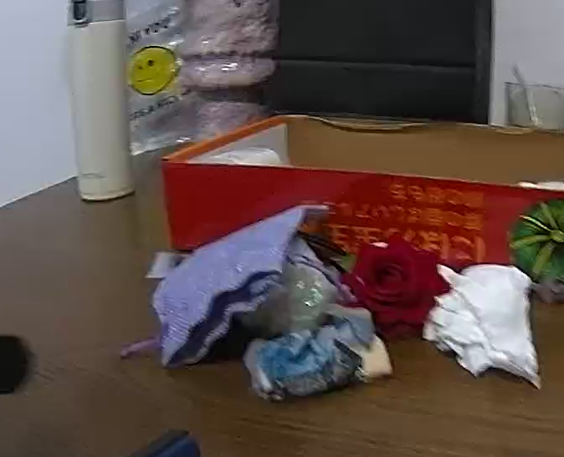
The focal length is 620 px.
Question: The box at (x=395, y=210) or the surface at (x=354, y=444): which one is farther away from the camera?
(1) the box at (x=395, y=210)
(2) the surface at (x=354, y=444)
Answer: 1

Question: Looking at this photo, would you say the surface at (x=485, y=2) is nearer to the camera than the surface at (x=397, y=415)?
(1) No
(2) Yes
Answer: 1

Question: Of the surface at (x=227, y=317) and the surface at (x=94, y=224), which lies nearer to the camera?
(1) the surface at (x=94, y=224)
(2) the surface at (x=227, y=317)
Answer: 2

